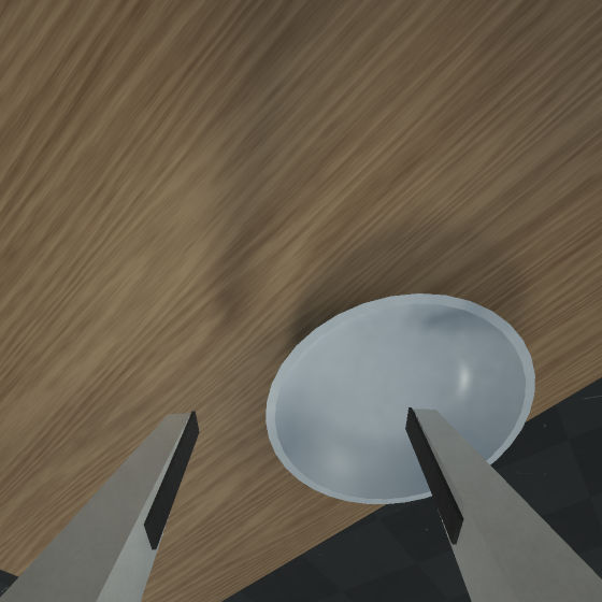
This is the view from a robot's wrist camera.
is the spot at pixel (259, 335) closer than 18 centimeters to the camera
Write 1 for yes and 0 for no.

1

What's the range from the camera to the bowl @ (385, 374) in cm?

11.7 centimeters

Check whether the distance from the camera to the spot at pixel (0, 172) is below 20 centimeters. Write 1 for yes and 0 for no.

1

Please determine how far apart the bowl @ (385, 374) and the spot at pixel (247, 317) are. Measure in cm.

5.5 centimeters

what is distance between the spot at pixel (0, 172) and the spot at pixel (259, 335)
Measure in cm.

8.9 centimeters

